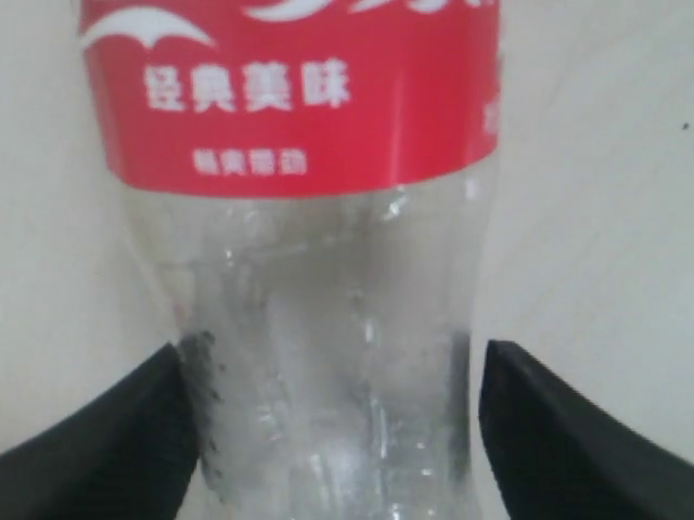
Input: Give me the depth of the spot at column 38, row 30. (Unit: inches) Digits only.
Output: 4.5
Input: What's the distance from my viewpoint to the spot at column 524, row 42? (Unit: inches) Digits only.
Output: 4.6
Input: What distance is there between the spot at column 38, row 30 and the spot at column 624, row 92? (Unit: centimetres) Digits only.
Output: 12.8
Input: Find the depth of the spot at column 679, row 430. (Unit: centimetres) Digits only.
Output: 15.8
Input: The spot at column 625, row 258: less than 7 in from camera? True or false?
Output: true
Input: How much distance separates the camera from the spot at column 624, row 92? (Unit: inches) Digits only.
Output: 4.8
